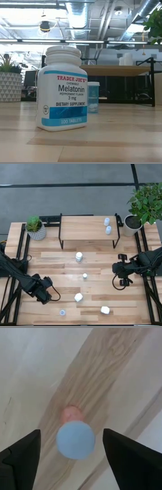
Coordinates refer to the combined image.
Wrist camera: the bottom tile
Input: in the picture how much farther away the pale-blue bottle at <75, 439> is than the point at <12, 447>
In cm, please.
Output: 2.8 cm
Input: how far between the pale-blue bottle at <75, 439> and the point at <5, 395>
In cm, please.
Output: 9.3 cm
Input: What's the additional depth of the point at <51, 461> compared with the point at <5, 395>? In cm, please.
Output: 2.5 cm
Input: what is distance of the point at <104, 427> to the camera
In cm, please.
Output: 16.5 cm
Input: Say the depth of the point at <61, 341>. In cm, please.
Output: 13.8 cm
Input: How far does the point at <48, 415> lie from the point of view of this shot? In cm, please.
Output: 15.4 cm
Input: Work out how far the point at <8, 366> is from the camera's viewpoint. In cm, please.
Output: 13.6 cm
